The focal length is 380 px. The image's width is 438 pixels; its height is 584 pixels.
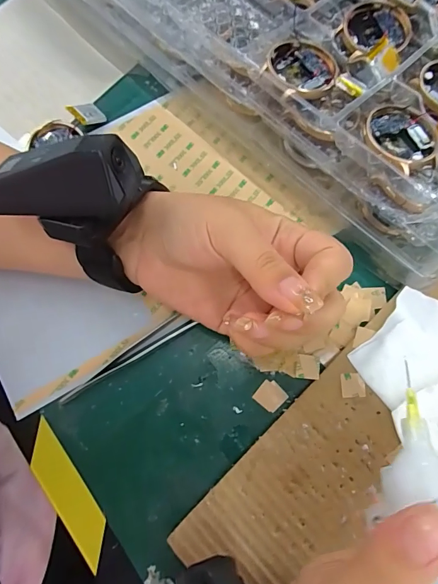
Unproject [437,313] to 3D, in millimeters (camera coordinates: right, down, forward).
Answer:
(143, 14, 233)

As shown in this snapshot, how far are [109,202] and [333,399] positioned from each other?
0.17 m

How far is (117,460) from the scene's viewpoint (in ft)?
0.83

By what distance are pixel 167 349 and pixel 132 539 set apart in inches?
4.55

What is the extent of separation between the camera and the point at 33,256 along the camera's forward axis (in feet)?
0.80

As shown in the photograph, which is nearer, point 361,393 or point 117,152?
point 117,152

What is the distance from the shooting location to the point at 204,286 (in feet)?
0.70

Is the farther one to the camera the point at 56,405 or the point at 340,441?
the point at 56,405

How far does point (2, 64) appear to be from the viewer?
0.34 m

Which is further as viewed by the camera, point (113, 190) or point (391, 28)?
point (391, 28)

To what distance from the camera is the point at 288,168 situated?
27.4cm

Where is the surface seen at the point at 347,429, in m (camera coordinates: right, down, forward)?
(0.082, 0.086, 0.231)

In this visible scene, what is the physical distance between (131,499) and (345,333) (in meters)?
0.17

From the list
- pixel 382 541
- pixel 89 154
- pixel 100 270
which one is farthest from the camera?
pixel 100 270

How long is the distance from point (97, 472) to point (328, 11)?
0.35m

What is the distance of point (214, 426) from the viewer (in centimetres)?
25.1

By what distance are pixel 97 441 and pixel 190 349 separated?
8.2 centimetres

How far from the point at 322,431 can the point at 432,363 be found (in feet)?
0.27

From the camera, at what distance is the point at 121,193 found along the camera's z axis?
176mm

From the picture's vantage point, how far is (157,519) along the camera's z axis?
0.24 m

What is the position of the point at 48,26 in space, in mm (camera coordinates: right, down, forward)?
(-141, -226, 344)

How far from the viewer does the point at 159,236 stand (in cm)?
19.9

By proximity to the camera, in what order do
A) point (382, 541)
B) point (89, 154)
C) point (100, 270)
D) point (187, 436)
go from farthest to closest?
point (187, 436), point (100, 270), point (89, 154), point (382, 541)
